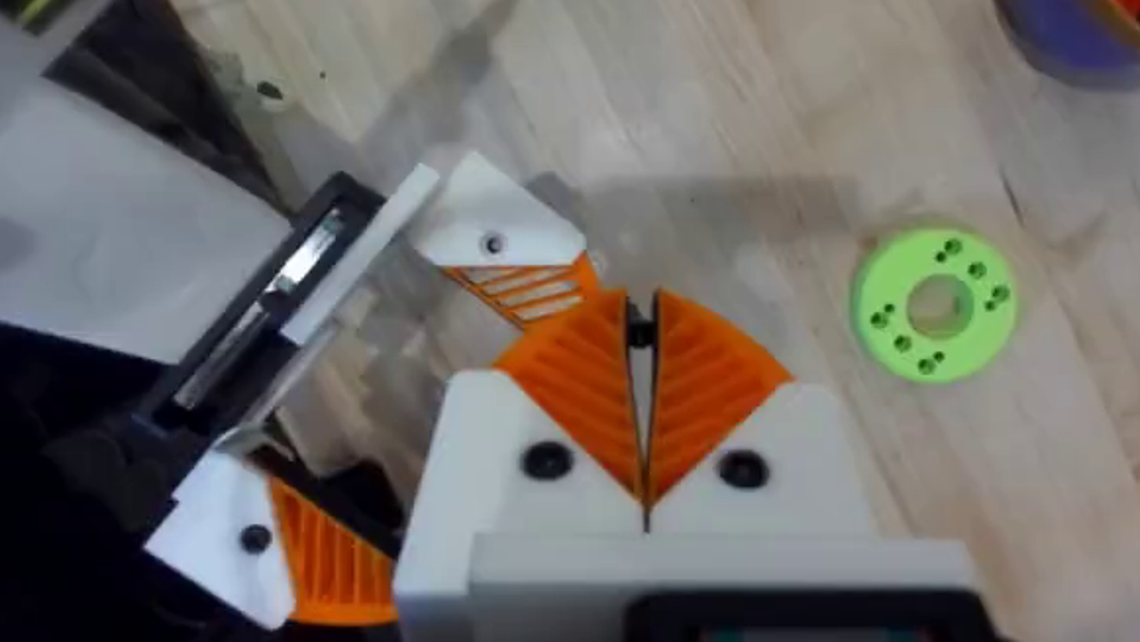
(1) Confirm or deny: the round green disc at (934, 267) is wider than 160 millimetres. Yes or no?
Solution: No.
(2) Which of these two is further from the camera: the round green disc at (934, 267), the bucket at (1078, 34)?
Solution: The round green disc.
